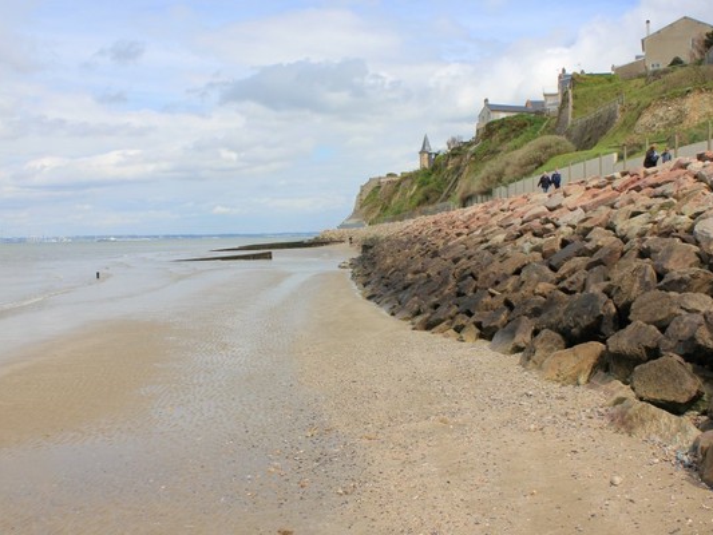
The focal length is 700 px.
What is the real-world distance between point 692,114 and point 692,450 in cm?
2998

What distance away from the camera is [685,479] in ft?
14.9

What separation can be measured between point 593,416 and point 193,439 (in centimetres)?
364

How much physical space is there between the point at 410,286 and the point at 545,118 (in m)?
47.2

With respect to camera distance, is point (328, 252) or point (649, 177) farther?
point (328, 252)

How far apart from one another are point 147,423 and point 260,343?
4.83m

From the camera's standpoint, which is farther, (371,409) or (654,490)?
(371,409)

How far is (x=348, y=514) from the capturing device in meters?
4.77

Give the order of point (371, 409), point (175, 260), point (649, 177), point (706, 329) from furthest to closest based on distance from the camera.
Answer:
point (175, 260)
point (649, 177)
point (371, 409)
point (706, 329)

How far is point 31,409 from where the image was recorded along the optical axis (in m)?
7.95

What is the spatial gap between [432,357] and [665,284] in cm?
324

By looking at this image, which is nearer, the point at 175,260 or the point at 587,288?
the point at 587,288

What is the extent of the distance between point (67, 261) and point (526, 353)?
175 ft

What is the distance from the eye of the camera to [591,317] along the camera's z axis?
23.8 feet

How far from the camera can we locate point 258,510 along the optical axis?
493 centimetres

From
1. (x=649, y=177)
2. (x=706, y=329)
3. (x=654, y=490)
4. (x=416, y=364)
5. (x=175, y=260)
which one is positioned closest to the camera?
(x=654, y=490)

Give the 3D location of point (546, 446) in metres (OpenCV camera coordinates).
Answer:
(1.48, 1.39, 5.47)

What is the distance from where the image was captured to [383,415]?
7.01 meters

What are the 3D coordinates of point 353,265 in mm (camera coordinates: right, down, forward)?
(-125, -92, 32531)

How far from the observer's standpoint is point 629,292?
735 cm

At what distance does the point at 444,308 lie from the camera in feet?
38.6

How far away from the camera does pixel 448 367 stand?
28.3ft

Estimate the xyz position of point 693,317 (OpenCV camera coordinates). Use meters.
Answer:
(2.91, 0.43, 6.04)
